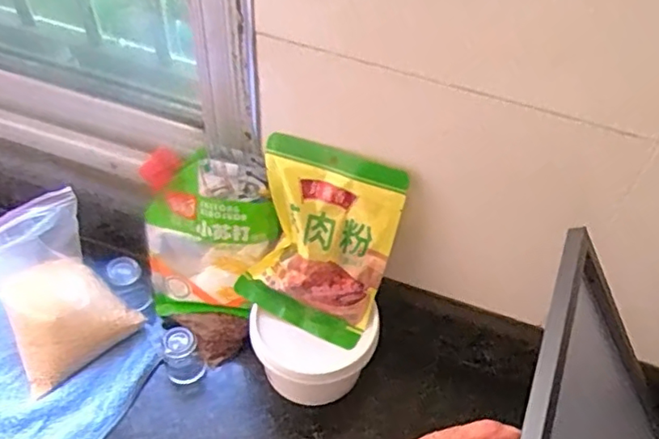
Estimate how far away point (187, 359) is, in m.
0.620
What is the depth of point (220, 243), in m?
0.607
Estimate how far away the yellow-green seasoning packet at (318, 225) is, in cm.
57.2
